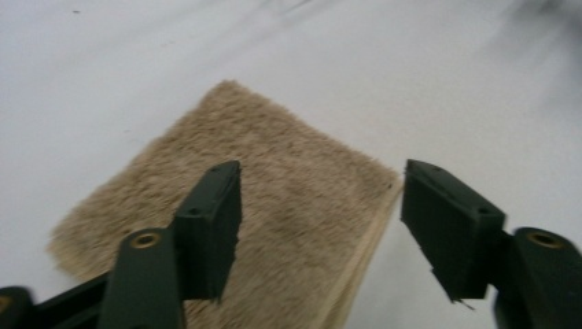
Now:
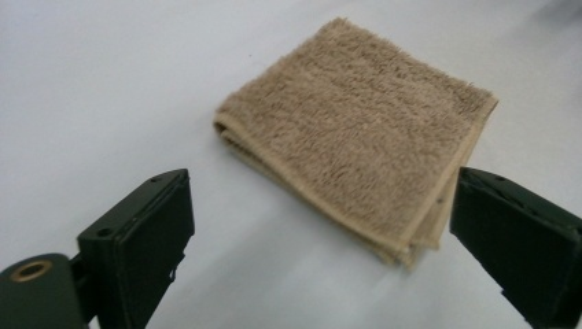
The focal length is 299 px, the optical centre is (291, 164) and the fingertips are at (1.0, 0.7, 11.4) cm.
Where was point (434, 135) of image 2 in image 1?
[325, 238]
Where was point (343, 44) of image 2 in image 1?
[228, 116]
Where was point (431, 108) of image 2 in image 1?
[326, 199]
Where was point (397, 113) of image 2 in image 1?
[283, 209]
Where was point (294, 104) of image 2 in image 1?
[155, 212]
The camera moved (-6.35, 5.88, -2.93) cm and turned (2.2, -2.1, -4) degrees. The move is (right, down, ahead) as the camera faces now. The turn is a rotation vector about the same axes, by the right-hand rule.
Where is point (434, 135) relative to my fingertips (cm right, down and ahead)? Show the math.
Match in image 1: (325, 238)
Lens distortion: small
Without the rotation = (325, 238) rotated by (-2.2, 2.1, 4) degrees = (331, 253)
Shift in y = 253 - 135 = 118 px
Pixels from centre = 253 - 164 = 89 px
Depth = (focal length * move down - pixels from centre * move ahead) / shift = (299 * 5.88 - 89 * (-2.93)) / 118 = (1758.12 - (-260.77)) / 118 = 2018.89 / 118 = 17.1 cm
Right of the camera = (x - centre x) * depth / focal length = (434 - 291) * 17.1 / 299 = 8.2 cm
Down from the camera = (y - centre y) * depth / focal length = (135 - 164) * 17.1 / 299 = -1.7 cm
From the fingertips = (right, down, depth) - fingertips = (8.2, -1.7, 17.1) - (1.0, 0.7, 11.4) = (7.2, -2.4, 5.7) cm
Between the fingers? no
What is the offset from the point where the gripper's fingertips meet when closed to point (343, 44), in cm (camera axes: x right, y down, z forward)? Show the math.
Match in image 1: (228, 116)
Lens distortion: small
Without the rotation = (228, 116) rotated by (-2.2, 2.1, 4) degrees = (243, 124)
Shift in x = 243 - 343 = -100 px
Pixels from centre = 243 - 291 = -48 px
Depth = (focal length * move right - pixels from centre * move ahead) / shift = (299 * (-6.35) - (-48) * (-2.93)) / (-100) = (-1898.65 - 140.64) / (-100) = -2039.29 / (-100) = 20.4 cm
Right of the camera = (x - centre x) * depth / focal length = (343 - 291) * 20.4 / 299 = 3.5 cm
Down from the camera = (y - centre y) * depth / focal length = (44 - 164) * 20.4 / 299 = -8.2 cm
From the fingertips = (right, down, depth) - fingertips = (3.5, -8.2, 20.4) - (1.0, 0.7, 11.4) = (2.5, -8.9, 9.0) cm
Between the fingers? no
